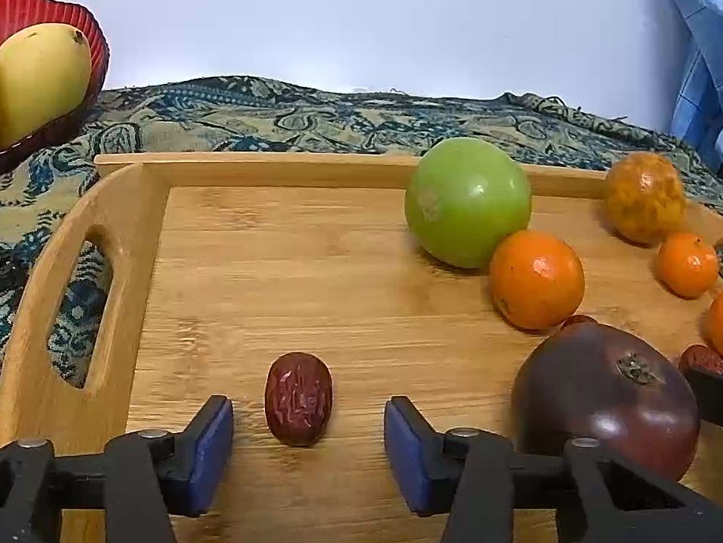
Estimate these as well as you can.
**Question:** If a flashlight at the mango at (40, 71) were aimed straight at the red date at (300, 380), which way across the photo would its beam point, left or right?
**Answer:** right

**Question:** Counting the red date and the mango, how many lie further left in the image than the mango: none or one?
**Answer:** none

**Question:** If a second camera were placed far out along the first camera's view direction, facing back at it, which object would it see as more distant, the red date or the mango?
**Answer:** the red date

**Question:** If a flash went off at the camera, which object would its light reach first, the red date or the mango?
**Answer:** the red date

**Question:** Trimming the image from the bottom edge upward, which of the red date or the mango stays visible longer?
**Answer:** the mango

